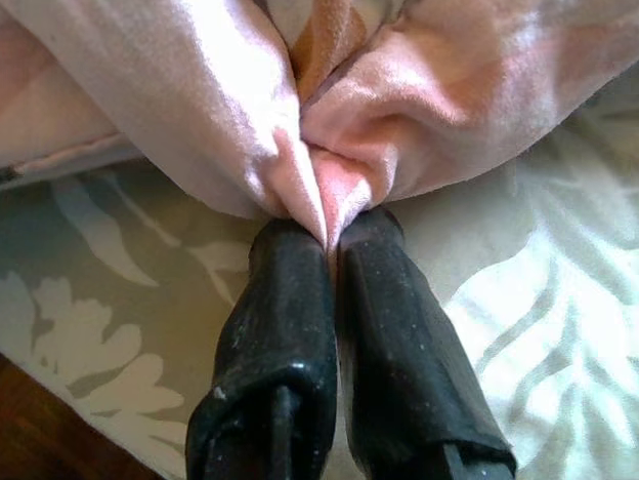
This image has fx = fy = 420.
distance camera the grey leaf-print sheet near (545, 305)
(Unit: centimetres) 11 centimetres
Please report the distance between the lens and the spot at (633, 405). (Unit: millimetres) 100 millimetres
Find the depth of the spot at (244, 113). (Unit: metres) 0.07 metres
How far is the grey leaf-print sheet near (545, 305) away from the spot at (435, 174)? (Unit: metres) 0.05 metres
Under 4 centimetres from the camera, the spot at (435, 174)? nope
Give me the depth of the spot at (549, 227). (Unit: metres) 0.11 metres
